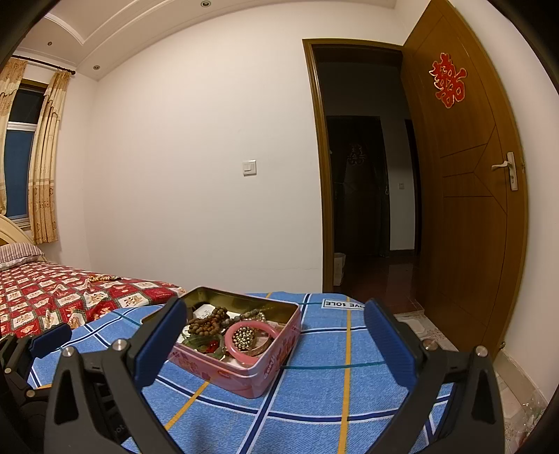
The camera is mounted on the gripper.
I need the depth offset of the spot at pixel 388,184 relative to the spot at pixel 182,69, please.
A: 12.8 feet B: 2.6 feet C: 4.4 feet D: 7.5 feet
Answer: C
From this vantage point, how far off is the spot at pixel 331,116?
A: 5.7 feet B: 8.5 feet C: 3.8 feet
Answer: B
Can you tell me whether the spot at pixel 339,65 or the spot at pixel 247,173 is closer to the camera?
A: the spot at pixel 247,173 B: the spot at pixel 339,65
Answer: A
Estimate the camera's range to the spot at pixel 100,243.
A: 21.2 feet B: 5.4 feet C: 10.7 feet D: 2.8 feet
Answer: B
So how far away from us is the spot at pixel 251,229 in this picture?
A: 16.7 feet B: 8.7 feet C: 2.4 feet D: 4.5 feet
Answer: D
